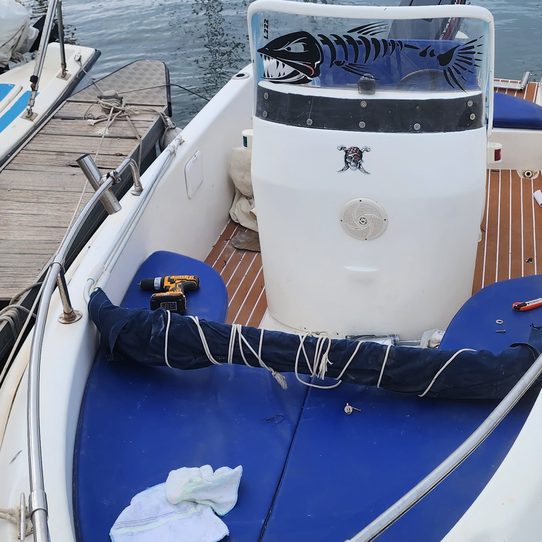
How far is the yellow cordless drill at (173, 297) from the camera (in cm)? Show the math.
Endpoints: (138, 285), (199, 285)
True span ≈ 28.4 cm
Span in the image = 199 - 138 = 61 px
Focal length ≈ 850 px
Depth = focal length * true span / span in the image = 850 * 28.4 / 61 = 395.7 cm
